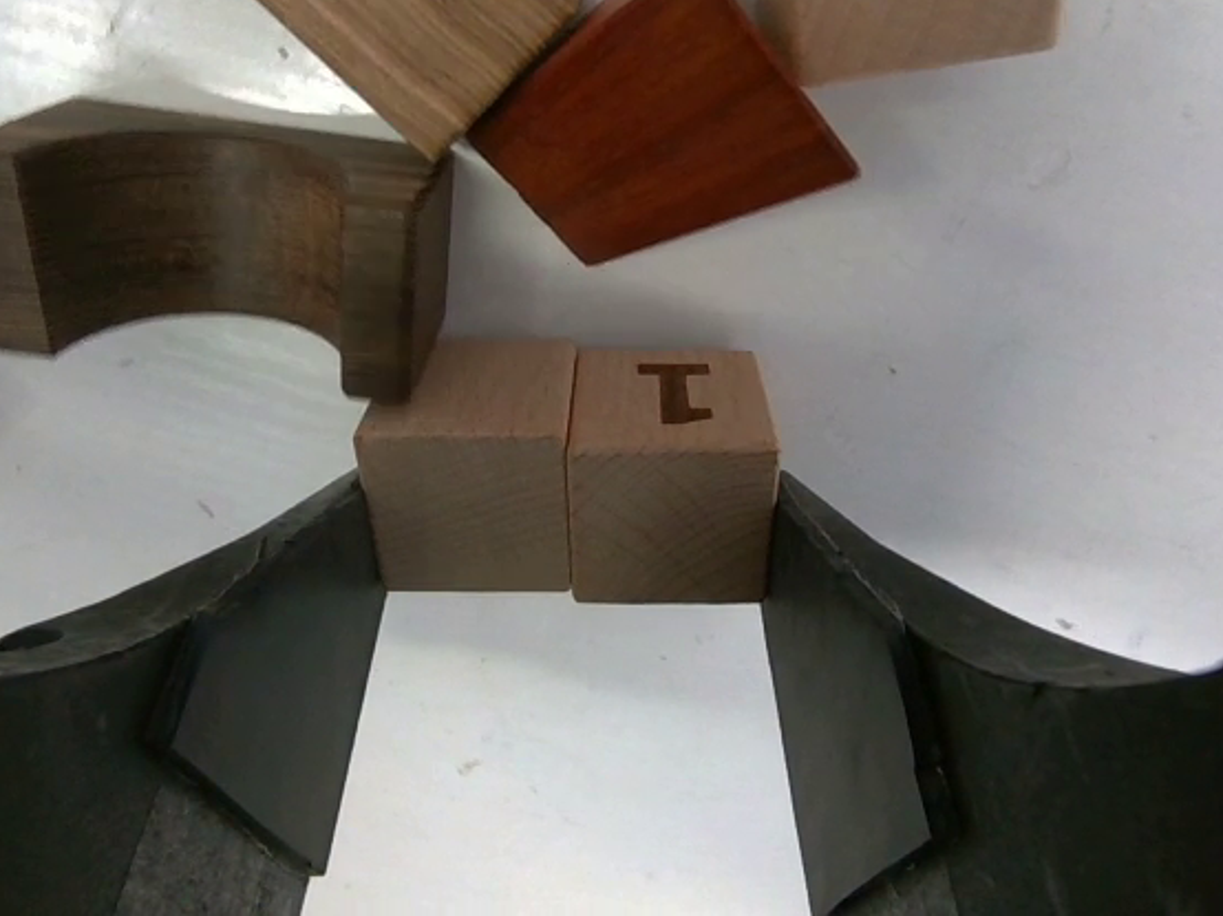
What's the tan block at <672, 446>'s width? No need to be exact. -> 0.03 m
